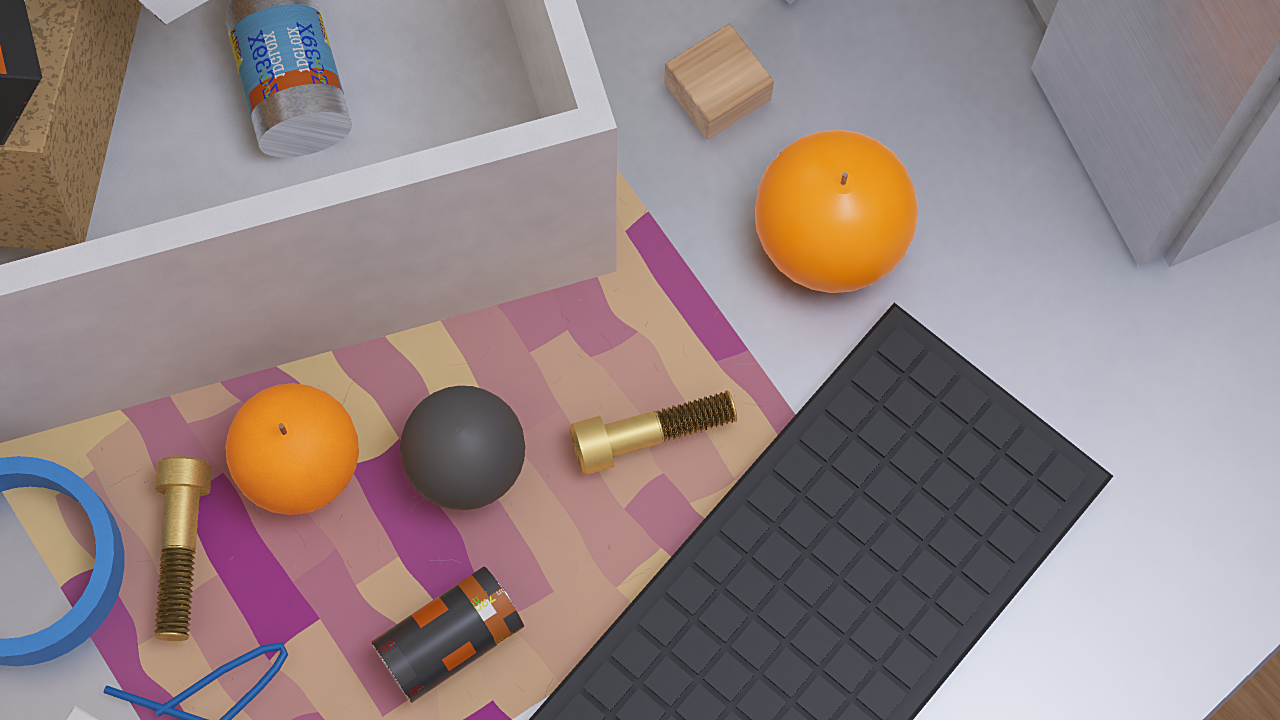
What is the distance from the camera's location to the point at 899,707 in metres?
1.022

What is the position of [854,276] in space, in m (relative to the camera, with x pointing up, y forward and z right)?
(0.038, 1.052, 0.098)

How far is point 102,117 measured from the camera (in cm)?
105.9

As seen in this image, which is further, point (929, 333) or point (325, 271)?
point (929, 333)

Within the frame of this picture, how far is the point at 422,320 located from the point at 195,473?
0.421ft

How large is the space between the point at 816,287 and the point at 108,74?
0.343 metres

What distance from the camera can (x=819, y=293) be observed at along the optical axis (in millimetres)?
1097

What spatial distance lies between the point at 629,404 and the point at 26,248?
0.979 ft

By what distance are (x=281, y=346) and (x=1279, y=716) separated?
1.019 meters

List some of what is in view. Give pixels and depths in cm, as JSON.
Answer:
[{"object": "battery", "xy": [448, 634], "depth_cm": 101.1}, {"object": "block", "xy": [718, 81], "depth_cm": 110.5}]

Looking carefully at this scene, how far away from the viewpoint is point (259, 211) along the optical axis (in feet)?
3.032

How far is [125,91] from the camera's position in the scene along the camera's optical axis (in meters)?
1.122

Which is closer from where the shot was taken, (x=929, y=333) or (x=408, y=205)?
(x=408, y=205)

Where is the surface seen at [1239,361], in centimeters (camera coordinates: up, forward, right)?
(-0.1, 108.9, 28.5)

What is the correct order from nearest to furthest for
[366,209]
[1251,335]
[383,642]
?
[366,209] → [383,642] → [1251,335]

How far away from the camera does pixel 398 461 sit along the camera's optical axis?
1.068 metres

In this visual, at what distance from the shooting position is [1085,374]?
108.6cm

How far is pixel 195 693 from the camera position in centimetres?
103.4
